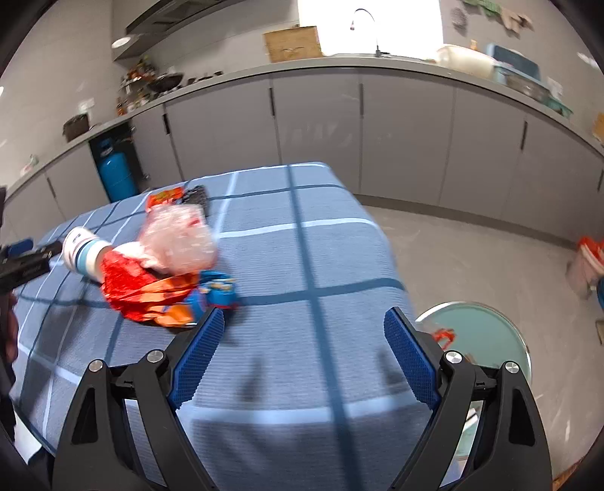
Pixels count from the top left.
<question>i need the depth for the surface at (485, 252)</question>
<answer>876 mm</answer>
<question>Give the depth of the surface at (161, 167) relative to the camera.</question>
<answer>1500 mm</answer>
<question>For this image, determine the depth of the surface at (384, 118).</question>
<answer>881 mm</answer>
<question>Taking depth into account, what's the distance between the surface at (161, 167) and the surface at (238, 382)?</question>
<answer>1866 mm</answer>
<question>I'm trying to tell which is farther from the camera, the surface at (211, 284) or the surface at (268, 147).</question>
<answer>The surface at (268, 147)</answer>
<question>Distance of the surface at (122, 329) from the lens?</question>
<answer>178 mm</answer>
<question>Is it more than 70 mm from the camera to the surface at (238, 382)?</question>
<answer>Yep</answer>
